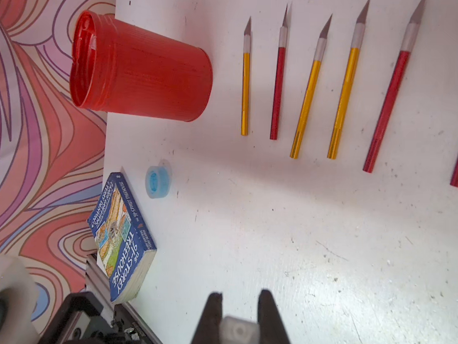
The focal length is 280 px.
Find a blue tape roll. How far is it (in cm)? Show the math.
Pixel: (158, 180)
Endpoints: (157, 166), (157, 197)
Size in the image = 197 - 166 = 31 px
True size ≈ 4.8 cm
Depth = focal length · true size / size in the image = 280 · 4.8 / 31 = 43.4 cm
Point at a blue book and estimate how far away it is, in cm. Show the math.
Pixel: (122, 237)
Endpoints: (102, 190), (138, 289)
Size in the image = √((138 - 102)² + (289 - 190)²) = 105 px
True size ≈ 21.0 cm
Depth = focal length · true size / size in the image = 280 · 21.0 / 105 = 56.0 cm
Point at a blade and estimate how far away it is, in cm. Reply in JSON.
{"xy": [421, 5], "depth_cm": 21.9}
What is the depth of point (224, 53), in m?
0.38
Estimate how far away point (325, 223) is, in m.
0.27
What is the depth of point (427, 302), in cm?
20.9
